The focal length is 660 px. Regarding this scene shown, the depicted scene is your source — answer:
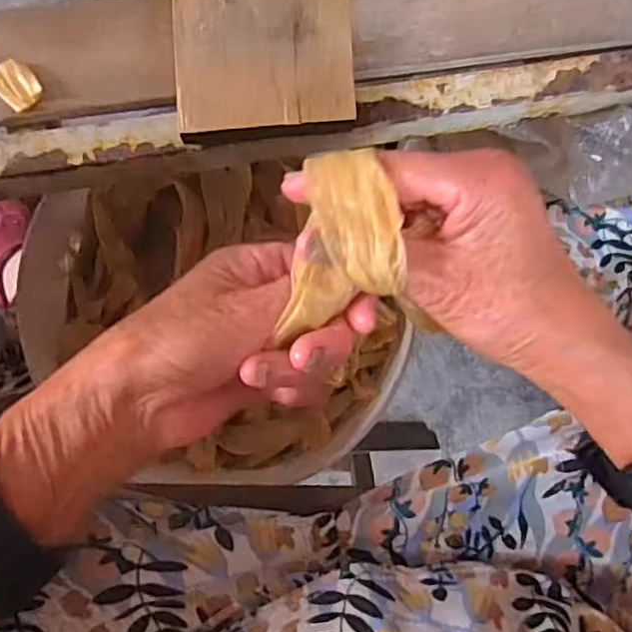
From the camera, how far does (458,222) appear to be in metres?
0.239

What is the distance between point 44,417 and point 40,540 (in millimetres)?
44

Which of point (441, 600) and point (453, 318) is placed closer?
point (453, 318)

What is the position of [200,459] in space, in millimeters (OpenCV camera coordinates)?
(-77, 95, 443)

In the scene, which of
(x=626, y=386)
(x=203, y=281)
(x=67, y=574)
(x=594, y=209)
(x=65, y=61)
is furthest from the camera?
(x=594, y=209)

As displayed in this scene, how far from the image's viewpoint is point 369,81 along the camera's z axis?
34.1 centimetres

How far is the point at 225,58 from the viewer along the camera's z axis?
31.3cm

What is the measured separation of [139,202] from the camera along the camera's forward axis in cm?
49.3

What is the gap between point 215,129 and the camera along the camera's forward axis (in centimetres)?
31.3

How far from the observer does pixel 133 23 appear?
0.333 metres

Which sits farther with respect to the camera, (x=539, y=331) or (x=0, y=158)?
(x=0, y=158)

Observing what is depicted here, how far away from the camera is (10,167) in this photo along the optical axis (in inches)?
12.71

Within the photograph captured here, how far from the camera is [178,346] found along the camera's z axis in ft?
0.786

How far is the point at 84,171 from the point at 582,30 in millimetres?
275

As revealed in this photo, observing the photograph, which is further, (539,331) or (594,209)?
(594,209)

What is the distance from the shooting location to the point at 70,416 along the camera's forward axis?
0.236 m

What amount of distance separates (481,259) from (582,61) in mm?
182

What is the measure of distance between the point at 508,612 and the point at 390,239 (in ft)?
0.534

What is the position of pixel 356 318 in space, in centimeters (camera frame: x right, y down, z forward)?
(1.7, 0.1, 26.2)

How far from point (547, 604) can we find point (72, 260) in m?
0.392

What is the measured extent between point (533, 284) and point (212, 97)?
0.581 ft

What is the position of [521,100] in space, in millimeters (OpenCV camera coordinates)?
(111, -116, 345)

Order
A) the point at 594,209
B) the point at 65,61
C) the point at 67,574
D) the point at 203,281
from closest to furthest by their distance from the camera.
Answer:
the point at 203,281 < the point at 67,574 < the point at 65,61 < the point at 594,209
